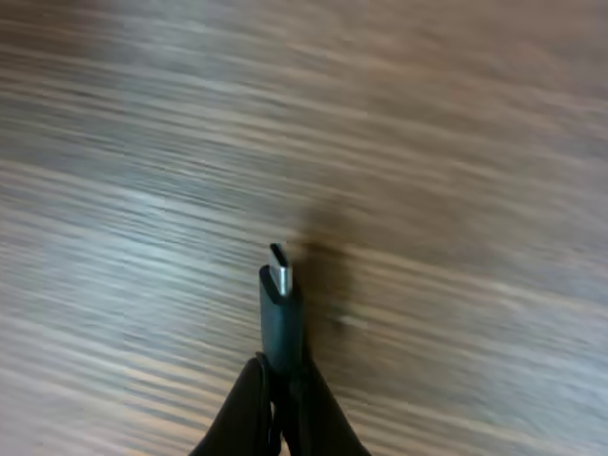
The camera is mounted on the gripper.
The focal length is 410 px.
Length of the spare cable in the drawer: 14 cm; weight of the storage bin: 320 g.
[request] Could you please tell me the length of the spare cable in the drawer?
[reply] It is 14 cm.
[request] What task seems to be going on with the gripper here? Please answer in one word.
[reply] Holding
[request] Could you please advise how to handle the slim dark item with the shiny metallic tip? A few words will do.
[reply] Grip the dark body gently, avoiding the tip.
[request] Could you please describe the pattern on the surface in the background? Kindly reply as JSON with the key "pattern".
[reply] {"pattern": "streaky wood grain"}
